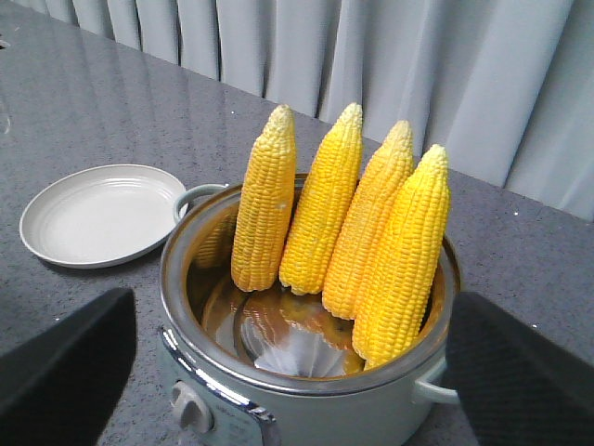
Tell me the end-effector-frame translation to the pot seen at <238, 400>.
0.035 m to the left, then 0.146 m down, then 0.129 m forward
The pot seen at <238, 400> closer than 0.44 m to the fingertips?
yes
